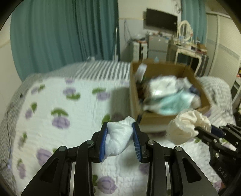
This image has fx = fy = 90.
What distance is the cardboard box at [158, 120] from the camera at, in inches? 6.6 inches
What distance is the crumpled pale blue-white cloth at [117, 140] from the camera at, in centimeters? 9.9 centimeters
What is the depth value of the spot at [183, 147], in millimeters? 192 millimeters
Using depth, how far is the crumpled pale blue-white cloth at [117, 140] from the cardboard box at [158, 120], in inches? 4.1 inches
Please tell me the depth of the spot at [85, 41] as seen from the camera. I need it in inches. 65.3 inches
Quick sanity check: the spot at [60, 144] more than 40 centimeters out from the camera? No
